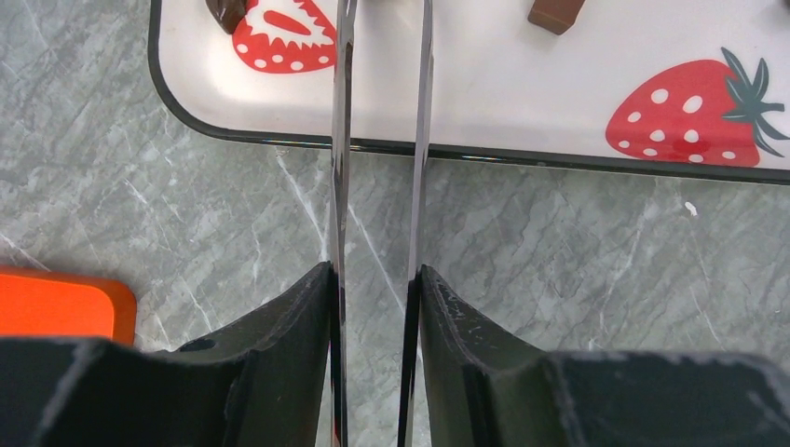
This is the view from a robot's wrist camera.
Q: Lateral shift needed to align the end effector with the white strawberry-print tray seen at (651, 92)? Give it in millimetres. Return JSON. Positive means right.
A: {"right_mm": 133}
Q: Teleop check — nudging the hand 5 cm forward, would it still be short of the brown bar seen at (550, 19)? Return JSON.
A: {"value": true}
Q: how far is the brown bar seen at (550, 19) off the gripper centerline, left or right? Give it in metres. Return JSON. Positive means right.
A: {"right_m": 0.079}
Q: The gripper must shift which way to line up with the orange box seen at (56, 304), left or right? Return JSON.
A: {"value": "left"}
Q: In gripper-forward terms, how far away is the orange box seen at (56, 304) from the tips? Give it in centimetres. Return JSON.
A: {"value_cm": 1.6}
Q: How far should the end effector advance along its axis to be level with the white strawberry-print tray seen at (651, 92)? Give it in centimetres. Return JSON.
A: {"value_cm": 9.7}
